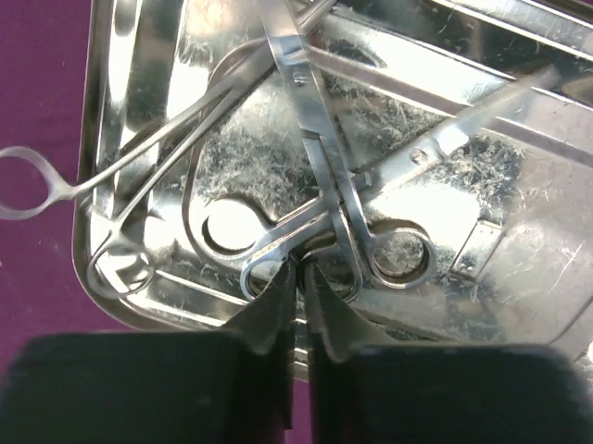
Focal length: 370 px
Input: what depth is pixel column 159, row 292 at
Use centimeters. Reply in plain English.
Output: Its depth is about 16.1 cm.
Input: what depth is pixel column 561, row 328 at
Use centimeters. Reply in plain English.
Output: Its depth is about 15.6 cm.
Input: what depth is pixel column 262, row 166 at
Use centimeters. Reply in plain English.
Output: Its depth is about 13.6 cm.
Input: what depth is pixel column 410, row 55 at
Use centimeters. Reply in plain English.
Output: Its depth is about 11.9 cm.
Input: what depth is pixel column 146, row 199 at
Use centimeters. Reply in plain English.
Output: Its depth is about 14.4 cm.
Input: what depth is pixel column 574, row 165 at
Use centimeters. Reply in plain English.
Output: Its depth is about 12.9 cm.
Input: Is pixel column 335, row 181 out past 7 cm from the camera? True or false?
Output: true
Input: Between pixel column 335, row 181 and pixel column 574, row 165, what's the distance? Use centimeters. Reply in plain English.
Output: It comes to 8.6 cm.
